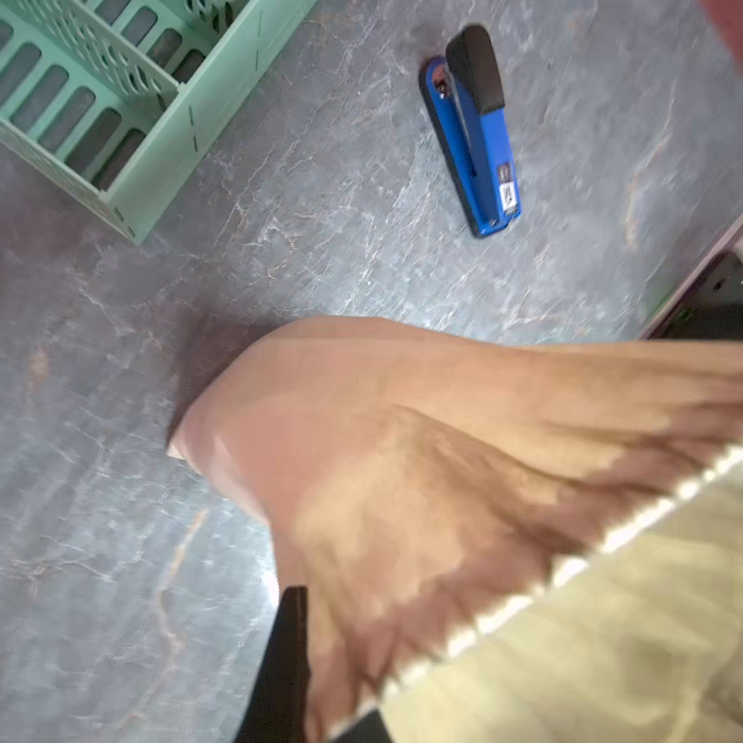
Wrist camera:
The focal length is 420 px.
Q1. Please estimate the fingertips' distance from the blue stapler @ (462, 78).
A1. 393 mm

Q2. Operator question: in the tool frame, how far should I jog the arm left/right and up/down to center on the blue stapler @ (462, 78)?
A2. right 125 mm, then up 133 mm

